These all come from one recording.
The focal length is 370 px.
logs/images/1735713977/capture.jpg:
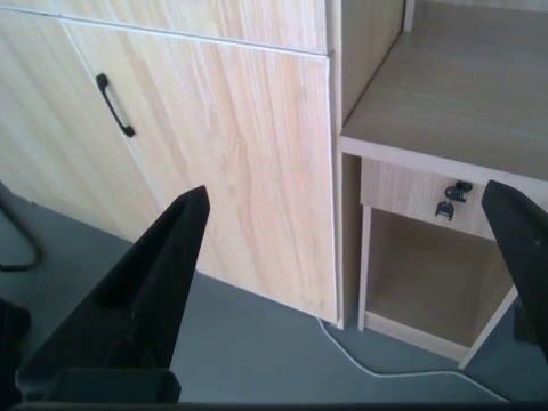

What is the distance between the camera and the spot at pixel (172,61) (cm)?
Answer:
54.3
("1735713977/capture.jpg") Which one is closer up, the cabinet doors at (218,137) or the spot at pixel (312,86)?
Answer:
spot at pixel (312,86)
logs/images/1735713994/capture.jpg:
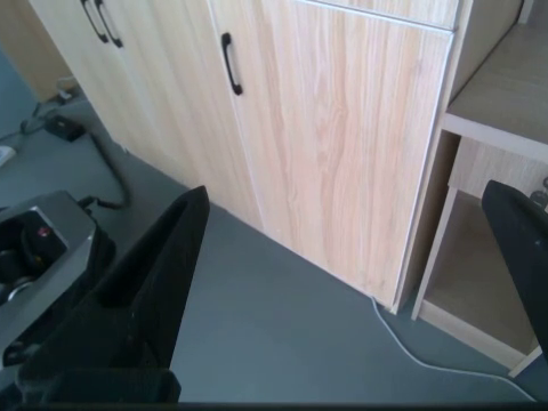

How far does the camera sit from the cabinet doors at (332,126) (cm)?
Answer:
66.1
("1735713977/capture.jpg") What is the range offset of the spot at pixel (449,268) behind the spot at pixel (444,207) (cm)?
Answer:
45.0
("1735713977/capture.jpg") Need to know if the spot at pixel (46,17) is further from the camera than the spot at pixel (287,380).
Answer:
no
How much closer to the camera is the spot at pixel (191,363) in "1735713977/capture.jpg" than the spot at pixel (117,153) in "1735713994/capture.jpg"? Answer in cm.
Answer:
49.5
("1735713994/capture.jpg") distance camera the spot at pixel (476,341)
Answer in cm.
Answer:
88.9
